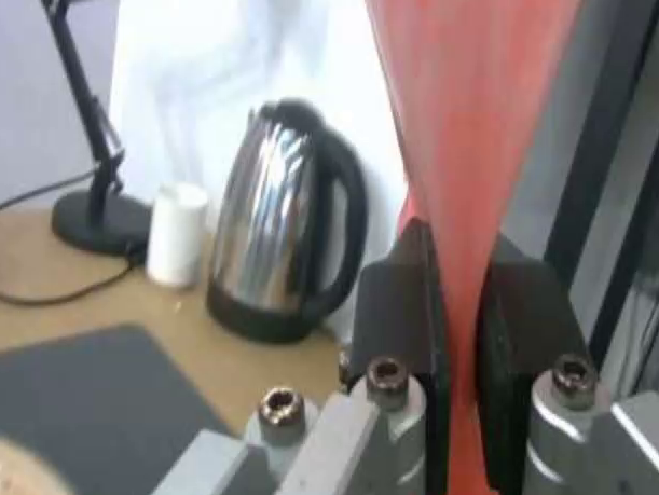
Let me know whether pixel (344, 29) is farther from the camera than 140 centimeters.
No
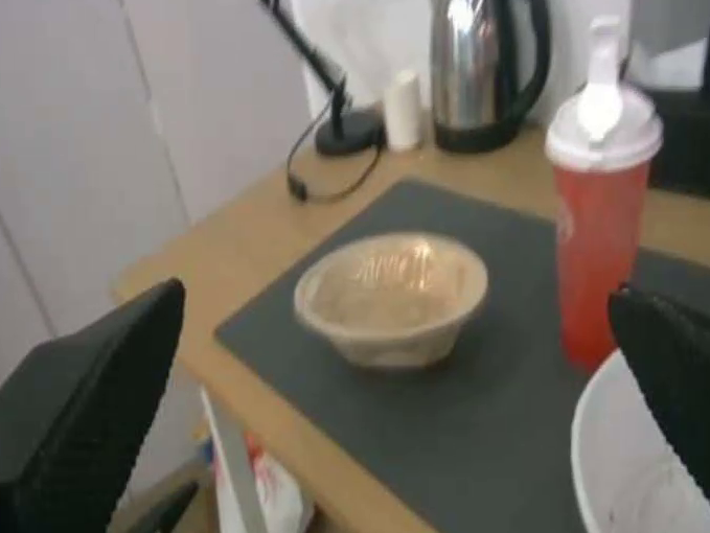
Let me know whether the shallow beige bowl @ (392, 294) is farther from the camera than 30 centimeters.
Yes
